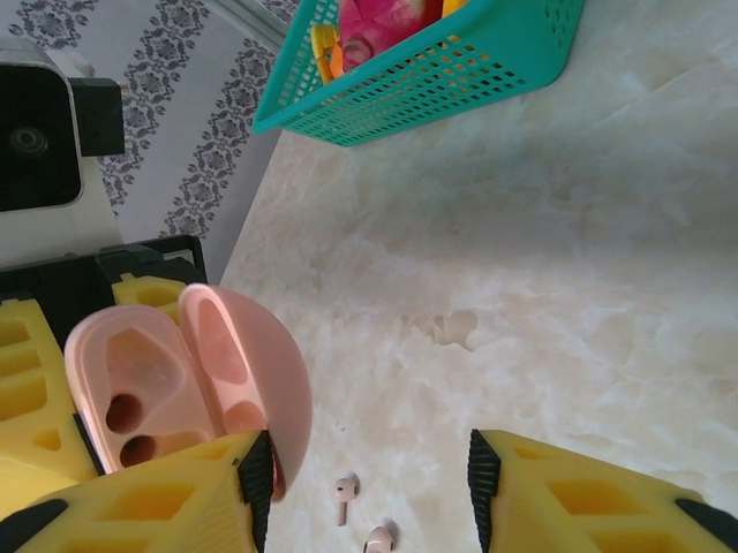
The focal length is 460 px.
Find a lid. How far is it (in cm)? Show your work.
Pixel: (249, 369)
Edge pixels: (219, 287), (294, 478)
Apparent size = √((294 − 219)² + (478 − 287)²) = 205 px
Actual size ≈ 4.2 cm
Distance = focal length × actual size ÷ apparent size = 460 × 4.2 ÷ 205 = 9.4 cm
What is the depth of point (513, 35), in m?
0.270
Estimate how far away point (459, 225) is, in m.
0.343
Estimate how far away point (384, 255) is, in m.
0.404
